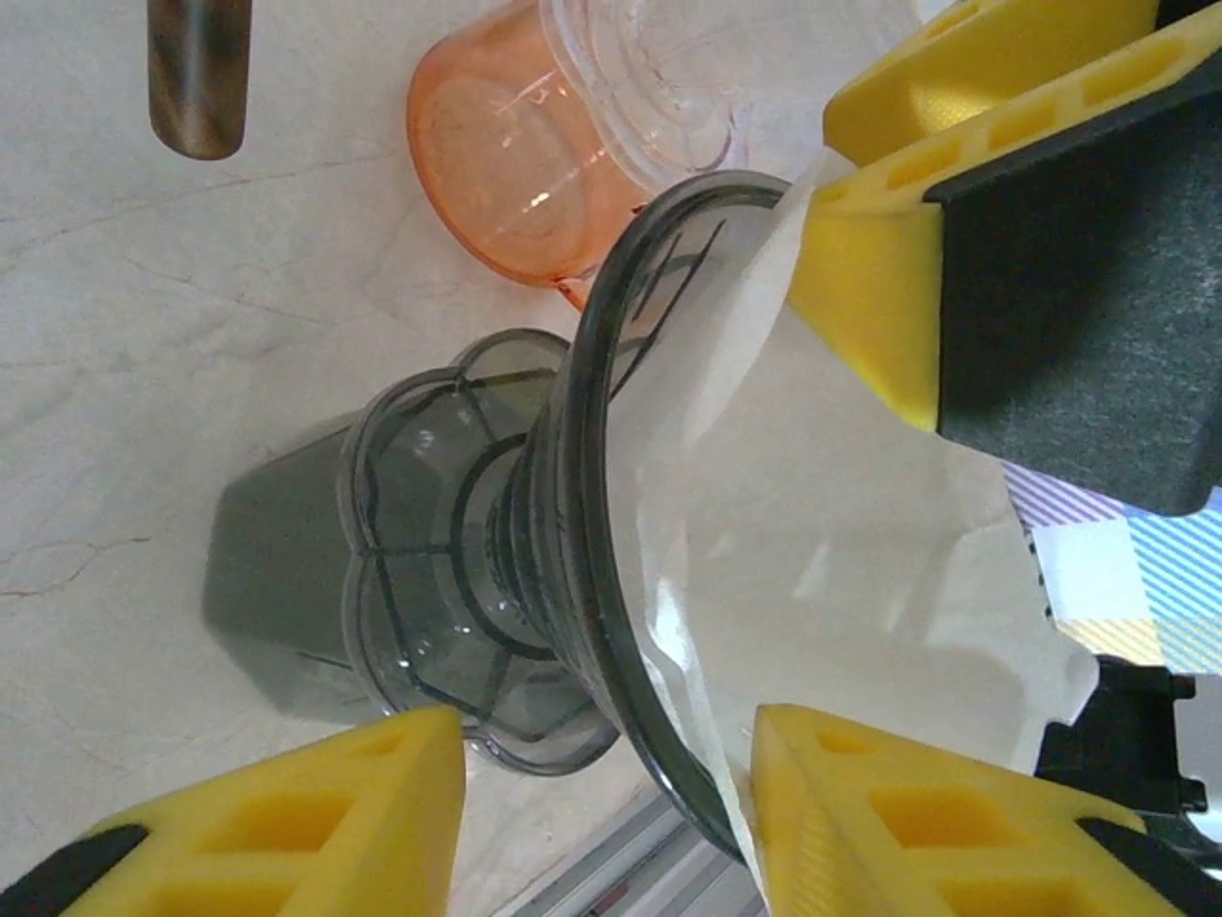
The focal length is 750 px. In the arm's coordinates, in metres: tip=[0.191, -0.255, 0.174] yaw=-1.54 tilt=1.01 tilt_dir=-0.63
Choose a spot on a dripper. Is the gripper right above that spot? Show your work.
Dripper: at (478, 631)
Going straight down, the gripper lands at: (606, 745)
Gap right in the picture ≈ 0.021 m, ignoring height (the point only appears left of the landing spot because of the viewpoint)
Gap up in the picture ≈ 0.016 m
Picture right, in the arm's axes = (cos(yaw), sin(yaw)) = (cos(-1.54), sin(-1.54)) = (0.031, -1.000)
Picture up, in the arm's axes = (-sin(yaw), cos(yaw)) = (1.000, 0.031)
Move = gap right × picture right + gap up × picture up = 0.021 × (0.031, -1.000) + 0.016 × (1.000, 0.031) = (0.017, -0.021) m
New position = tip + move = (0.191, -0.255) + (0.017, -0.021) = (0.208, -0.276) m
Distance to move = √(0.017² + (-0.021)²) = 0.027 m
Lined up (within 0.02 m)? 0.027 ≥ 0.02, so no
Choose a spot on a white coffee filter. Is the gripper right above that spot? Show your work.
White coffee filter: at (820, 553)
Going straight down, the gripper lands at: (606, 745)
Gap right in the picture ≈ 0.050 m
Gap up in the picture ≈ 0.028 m
Picture right, in the arm's axes = (cos(yaw), sin(yaw)) = (cos(-1.54), sin(-1.54)) = (0.031, -1.000)
Picture up, in the arm's axes = (-sin(yaw), cos(yaw)) = (1.000, 0.031)
Move = gap right × picture right + gap up × picture up = 0.050 × (0.031, -1.000) + 0.028 × (1.000, 0.031) = (0.030, -0.049) m
New position = tip + move = (0.191, -0.255) + (0.030, -0.049) = (0.221, -0.304) m
Distance to move = √(0.030² + (-0.049)²) = 0.057 m
Lined up (within 0.02 m)? 0.057 ≥ 0.02, so no
